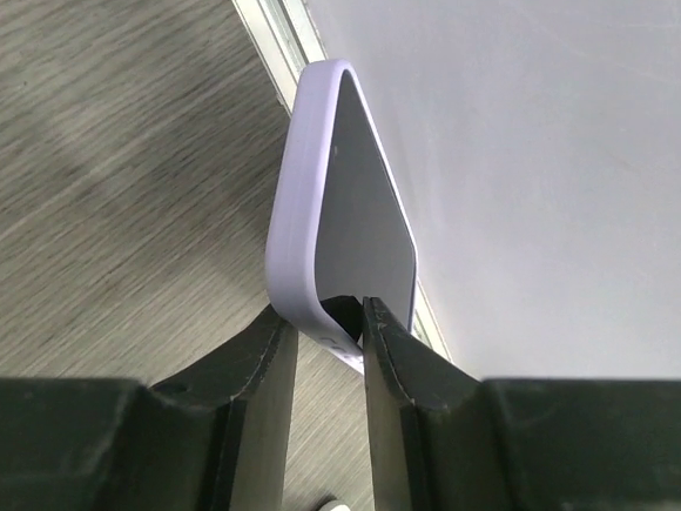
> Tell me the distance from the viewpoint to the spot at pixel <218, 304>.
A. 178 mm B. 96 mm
A. 178 mm
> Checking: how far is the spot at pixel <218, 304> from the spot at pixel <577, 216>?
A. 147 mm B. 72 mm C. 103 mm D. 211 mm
A. 147 mm
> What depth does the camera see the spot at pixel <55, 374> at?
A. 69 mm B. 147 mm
B. 147 mm
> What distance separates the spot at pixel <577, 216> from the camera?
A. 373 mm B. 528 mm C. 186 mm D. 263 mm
C. 186 mm
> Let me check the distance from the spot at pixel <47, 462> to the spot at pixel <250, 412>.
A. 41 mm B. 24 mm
A. 41 mm
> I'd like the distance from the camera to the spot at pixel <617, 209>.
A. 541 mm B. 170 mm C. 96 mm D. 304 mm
B. 170 mm
